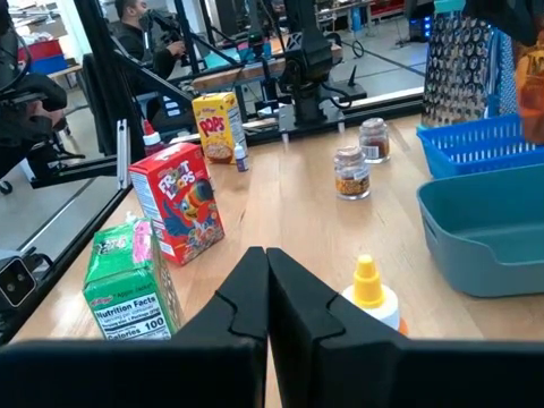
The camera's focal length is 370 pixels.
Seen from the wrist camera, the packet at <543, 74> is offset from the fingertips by 11.6 in to the right.
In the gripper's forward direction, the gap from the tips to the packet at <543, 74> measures 11.3 in.
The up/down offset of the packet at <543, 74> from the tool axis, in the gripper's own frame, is 1.9 in up.
